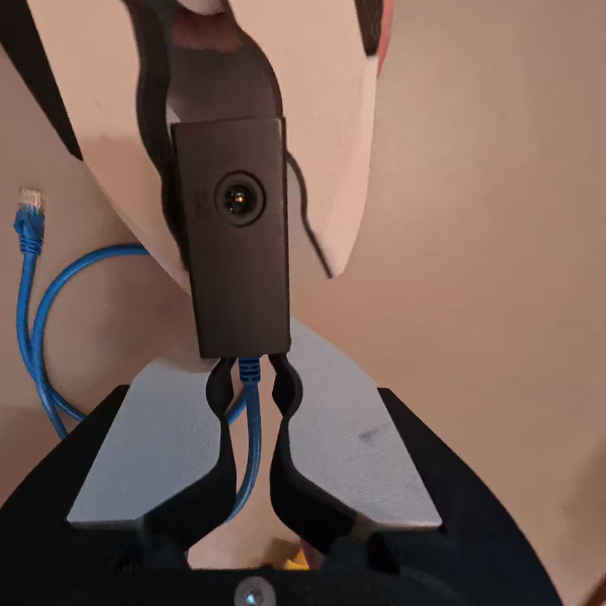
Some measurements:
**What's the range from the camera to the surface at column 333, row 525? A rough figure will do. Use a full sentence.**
Looking through the camera, the surface at column 333, row 525 is about 6 cm away.

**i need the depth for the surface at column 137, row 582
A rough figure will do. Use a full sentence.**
The surface at column 137, row 582 sits 4 cm from the camera.

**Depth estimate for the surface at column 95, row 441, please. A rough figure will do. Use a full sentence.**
The surface at column 95, row 441 has a depth from the camera of 7 cm.

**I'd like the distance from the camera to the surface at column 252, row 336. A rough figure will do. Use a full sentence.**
The z-distance from the camera to the surface at column 252, row 336 is 9 cm.

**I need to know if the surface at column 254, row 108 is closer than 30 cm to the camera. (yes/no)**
Yes

